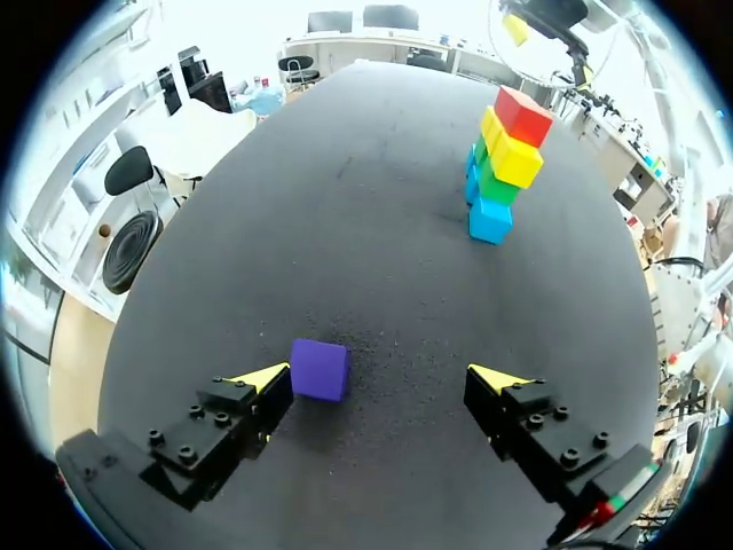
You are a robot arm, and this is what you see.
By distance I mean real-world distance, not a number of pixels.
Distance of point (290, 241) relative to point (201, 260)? 9.2cm
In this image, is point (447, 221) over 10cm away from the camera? Yes
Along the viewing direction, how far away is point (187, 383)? 13.0cm
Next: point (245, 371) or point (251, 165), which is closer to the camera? Point (245, 371)
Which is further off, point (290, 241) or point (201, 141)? Point (201, 141)
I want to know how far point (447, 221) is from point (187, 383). 26.3cm
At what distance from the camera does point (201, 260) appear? 17.9cm
